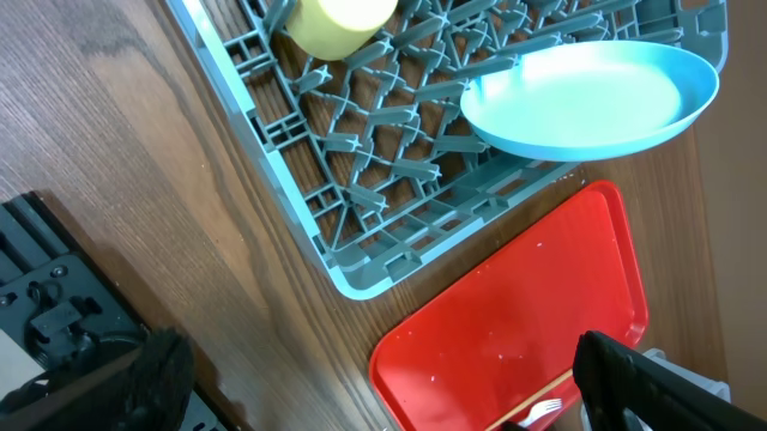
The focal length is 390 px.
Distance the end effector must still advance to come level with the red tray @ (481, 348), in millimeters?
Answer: About 297 mm.
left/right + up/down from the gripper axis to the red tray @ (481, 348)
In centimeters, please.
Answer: Right 12 cm, then down 30 cm.
